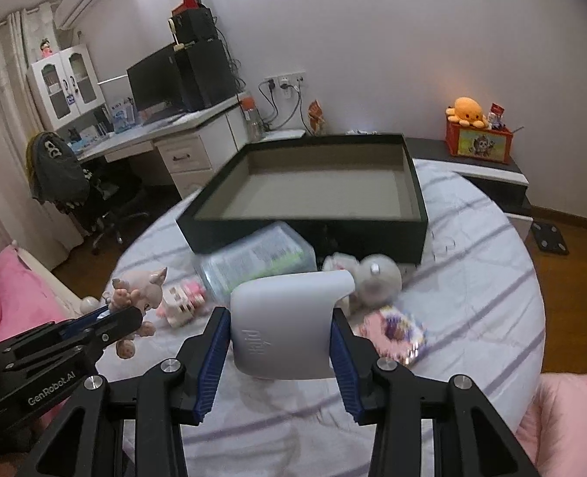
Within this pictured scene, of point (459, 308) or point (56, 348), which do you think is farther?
point (459, 308)

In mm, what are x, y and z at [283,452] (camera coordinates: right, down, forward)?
(-5, 148, 143)

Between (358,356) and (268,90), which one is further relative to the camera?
(268,90)

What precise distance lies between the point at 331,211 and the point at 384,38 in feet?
4.003

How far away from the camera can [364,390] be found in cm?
6.5

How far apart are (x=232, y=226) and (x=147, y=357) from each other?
0.545ft

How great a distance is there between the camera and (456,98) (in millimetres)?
1053

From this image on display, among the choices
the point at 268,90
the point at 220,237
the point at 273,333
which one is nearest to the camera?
the point at 273,333

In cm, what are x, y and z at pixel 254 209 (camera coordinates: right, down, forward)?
(-5.6, -4.3, 39.0)

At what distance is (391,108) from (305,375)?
144.9 cm

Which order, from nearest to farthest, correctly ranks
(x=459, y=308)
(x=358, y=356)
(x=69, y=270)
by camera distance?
(x=358, y=356) < (x=459, y=308) < (x=69, y=270)

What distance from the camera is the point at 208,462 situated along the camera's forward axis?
139 millimetres

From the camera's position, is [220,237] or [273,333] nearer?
[273,333]

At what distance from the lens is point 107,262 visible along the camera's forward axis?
5.292ft

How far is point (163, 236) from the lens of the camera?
1.244 ft

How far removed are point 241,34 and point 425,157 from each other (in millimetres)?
1184

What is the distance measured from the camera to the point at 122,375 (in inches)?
8.01

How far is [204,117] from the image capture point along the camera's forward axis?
111.8 centimetres

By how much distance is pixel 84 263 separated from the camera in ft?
5.523

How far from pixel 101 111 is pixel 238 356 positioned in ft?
8.915

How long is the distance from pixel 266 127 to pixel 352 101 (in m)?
0.554

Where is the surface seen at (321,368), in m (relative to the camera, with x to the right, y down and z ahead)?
(0.013, 0.057, 0.108)

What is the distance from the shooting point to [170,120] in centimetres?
127.1
